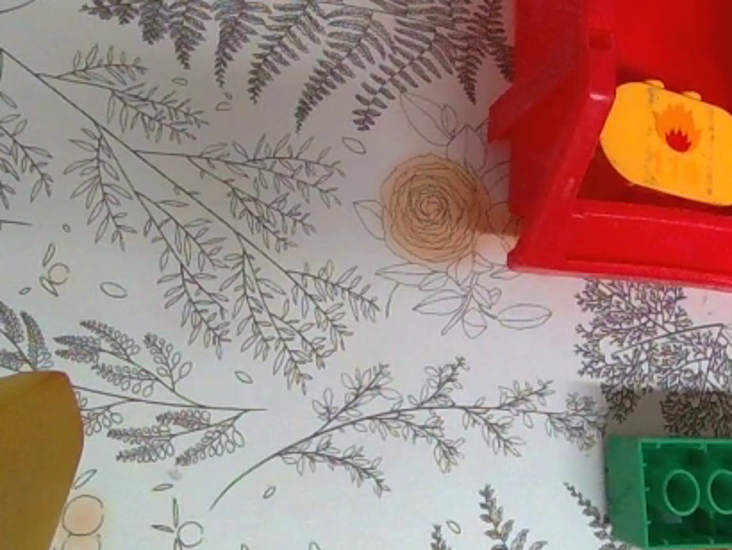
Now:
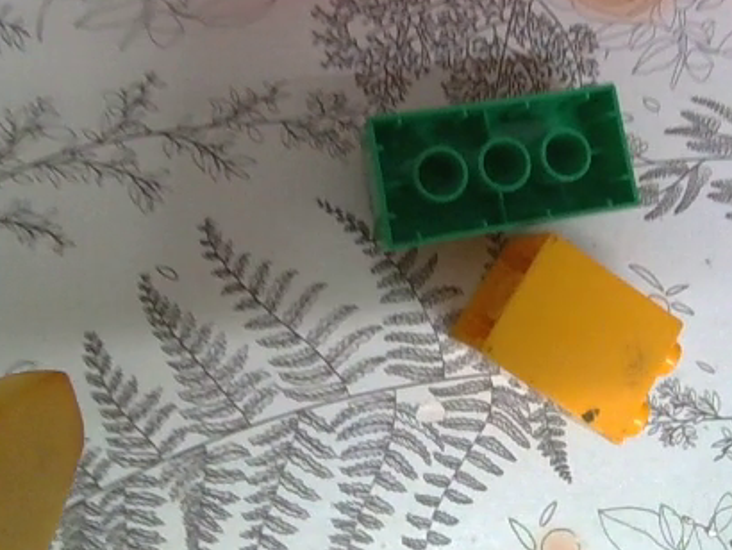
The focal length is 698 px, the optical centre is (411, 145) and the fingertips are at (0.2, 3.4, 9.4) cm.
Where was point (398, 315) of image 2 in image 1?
out of view
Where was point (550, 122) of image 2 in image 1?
out of view
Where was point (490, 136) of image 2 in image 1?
[716, 467]
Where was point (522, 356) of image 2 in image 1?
out of view
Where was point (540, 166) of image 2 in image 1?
out of view
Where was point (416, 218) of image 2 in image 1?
[664, 527]
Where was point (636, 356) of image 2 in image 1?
out of view
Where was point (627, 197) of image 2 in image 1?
out of view
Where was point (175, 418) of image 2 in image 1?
out of view
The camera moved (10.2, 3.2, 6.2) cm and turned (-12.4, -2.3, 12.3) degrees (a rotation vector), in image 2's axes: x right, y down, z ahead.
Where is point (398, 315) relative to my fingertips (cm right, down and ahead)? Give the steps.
Match in image 1: out of view, so can't triangulate
Depth ≈ 17.9 cm
Right of the camera = (x - centre x) · depth / focal length = (398 - 411) · 17.9 / 698 = -0.3 cm
Down from the camera = (y - centre y) · depth / focal length = (315 - 145) · 17.9 / 698 = 4.4 cm
Offset = (right, down, depth) - fingertips = (-0.3, 4.4, 17.9) - (0.2, 3.4, 9.4) = (-0.5, 1.0, 8.5) cm
If I closed now, would that point be between the fingertips? no
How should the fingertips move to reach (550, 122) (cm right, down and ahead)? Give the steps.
Match in image 1: out of view, so can't triangulate
Depth ≈ 17.7 cm
Right of the camera = (x - centre x) · depth / focal length = (550 - 411) · 17.7 / 698 = 3.5 cm
Down from the camera = (y - centre y) · depth / focal length = (122 - 145) · 17.7 / 698 = -0.6 cm
Offset = (right, down, depth) - fingertips = (3.5, -0.6, 17.7) - (0.2, 3.4, 9.4) = (3.3, -4.0, 8.3) cm
If I closed now, would that point be between the fingertips? no
